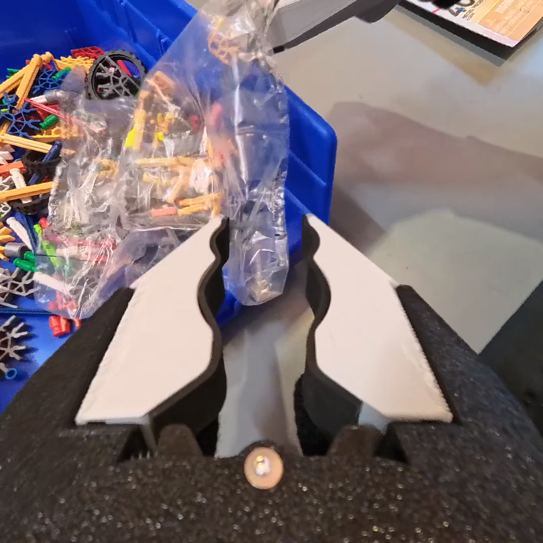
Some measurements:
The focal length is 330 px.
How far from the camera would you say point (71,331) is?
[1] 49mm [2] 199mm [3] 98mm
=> 2
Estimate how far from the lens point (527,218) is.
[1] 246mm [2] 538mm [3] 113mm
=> 1
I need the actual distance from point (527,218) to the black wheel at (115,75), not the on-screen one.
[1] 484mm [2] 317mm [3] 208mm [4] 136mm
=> 2
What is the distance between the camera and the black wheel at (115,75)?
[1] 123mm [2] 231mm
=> 2
